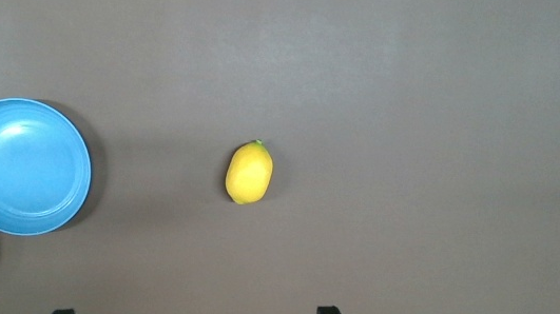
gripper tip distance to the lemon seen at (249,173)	38.1 centimetres.
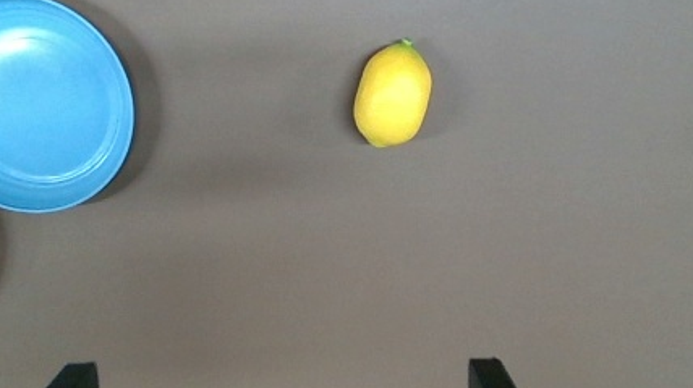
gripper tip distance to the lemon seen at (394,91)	35.0 centimetres.
